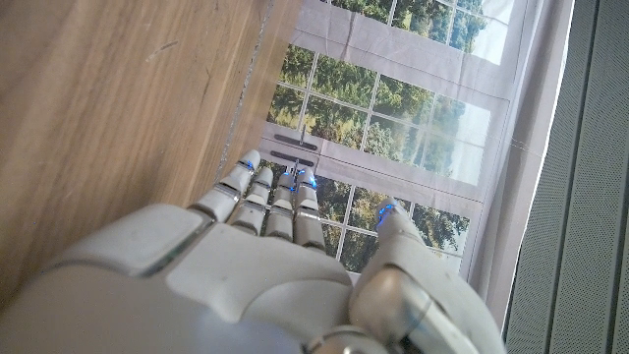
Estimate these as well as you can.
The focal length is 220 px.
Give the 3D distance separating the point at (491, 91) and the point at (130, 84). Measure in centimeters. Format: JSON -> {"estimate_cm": 92.0}
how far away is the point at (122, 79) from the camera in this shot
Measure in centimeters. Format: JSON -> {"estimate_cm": 13.2}
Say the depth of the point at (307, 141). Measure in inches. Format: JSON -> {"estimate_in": 25.1}
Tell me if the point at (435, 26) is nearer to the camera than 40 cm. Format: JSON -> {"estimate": false}
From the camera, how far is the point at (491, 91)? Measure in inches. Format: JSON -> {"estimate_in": 28.1}
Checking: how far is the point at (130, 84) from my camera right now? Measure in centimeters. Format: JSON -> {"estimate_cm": 13.9}
